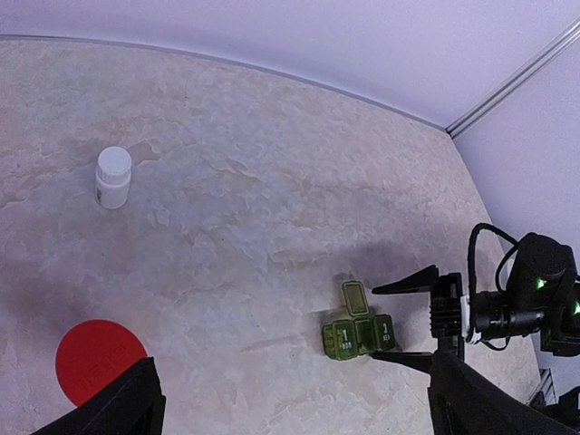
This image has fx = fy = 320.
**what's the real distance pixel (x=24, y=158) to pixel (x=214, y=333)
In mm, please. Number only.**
258

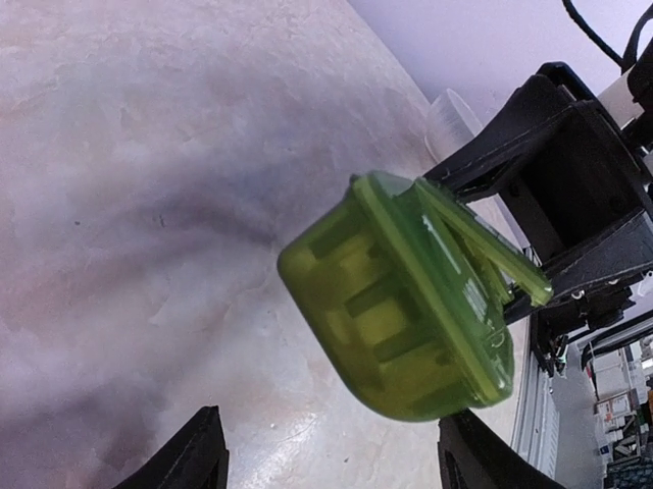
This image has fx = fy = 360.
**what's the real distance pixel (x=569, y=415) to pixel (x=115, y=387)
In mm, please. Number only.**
595

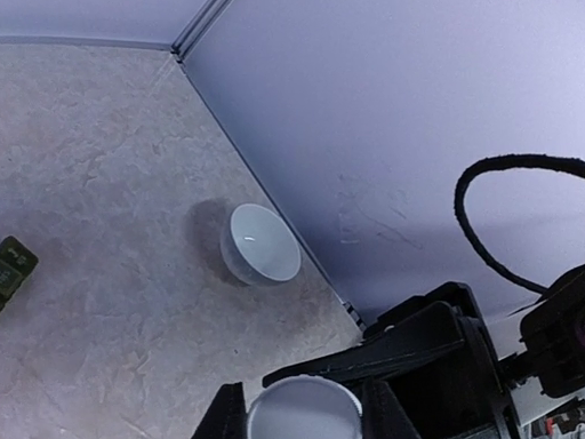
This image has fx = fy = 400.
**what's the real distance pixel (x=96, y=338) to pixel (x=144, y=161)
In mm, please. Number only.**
273

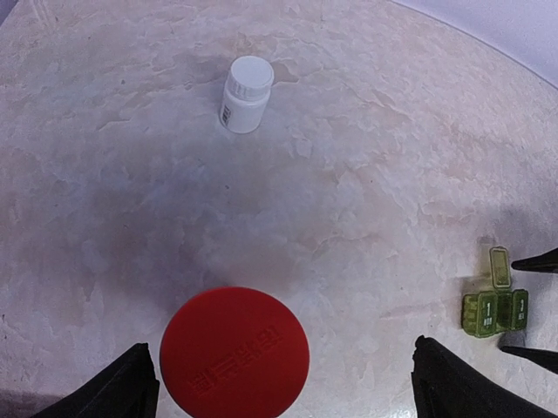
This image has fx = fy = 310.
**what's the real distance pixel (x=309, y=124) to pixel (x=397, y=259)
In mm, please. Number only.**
134

